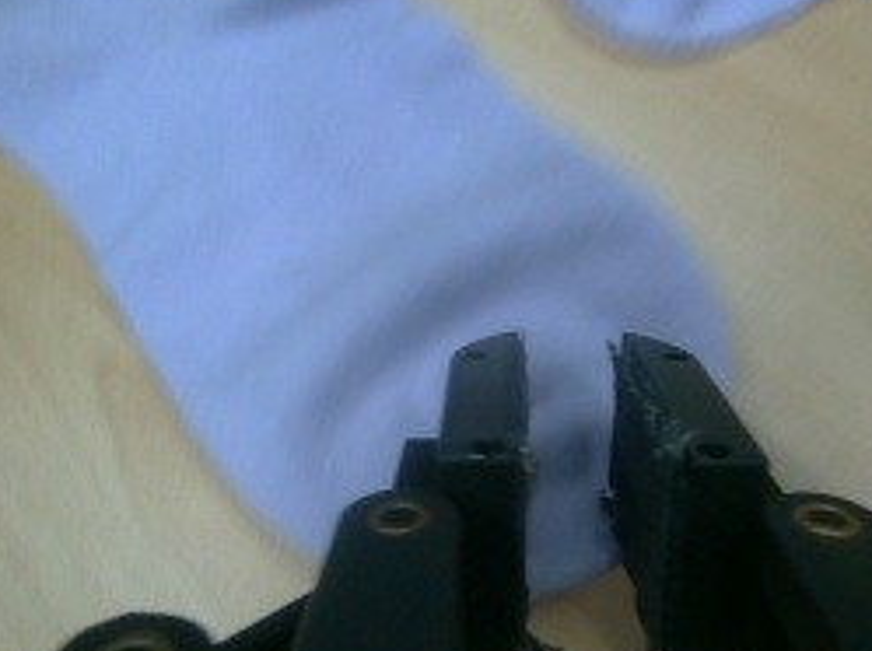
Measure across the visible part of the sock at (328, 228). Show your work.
True size ≈ 8.5 cm
Edges: (176, 393), (483, 61)
Size in the image = √((483 − 176)² + (393 − 61)²) = 452 px
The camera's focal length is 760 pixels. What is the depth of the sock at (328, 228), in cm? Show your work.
Depth = focal length × true size / size in the image = 760 × 8.5 / 452 = 14.3 cm
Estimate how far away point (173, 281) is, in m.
0.137
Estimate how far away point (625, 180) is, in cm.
13.9
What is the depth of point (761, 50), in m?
0.147
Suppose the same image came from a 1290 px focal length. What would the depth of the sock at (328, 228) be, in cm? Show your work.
Depth = focal length × true size / size in the image = 1290 × 8.5 / 452 = 24.3 cm
